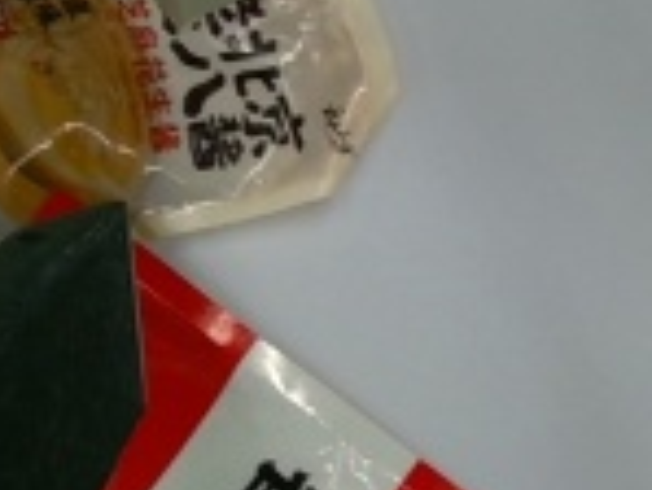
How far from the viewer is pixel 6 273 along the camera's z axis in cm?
8.3

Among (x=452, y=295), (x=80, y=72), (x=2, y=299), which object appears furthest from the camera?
(x=452, y=295)

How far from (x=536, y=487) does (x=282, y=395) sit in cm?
8.1

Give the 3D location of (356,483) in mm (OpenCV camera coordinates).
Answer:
(9, 67, 272)

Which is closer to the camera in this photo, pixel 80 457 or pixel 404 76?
pixel 80 457

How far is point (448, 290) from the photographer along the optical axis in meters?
0.288

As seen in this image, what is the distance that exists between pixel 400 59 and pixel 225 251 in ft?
0.273

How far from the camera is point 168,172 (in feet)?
0.882

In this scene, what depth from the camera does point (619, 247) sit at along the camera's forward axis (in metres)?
0.302

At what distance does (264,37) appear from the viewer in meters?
0.287

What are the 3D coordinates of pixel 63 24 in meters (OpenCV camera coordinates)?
(-0.071, -0.061, 0.265)

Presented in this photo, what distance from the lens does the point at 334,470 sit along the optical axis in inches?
10.66

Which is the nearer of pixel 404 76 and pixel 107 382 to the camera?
pixel 107 382

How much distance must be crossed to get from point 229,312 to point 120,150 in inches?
2.13

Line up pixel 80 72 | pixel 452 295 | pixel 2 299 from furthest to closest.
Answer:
1. pixel 452 295
2. pixel 80 72
3. pixel 2 299

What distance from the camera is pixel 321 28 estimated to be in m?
0.289

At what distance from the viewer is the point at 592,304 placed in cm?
29.6

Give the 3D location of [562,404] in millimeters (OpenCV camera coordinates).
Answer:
(73, 49, 288)

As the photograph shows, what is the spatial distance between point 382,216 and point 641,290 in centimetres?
8.8

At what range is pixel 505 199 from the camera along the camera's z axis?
0.975 feet

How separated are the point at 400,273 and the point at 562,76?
89 millimetres

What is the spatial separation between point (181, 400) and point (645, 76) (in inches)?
7.33
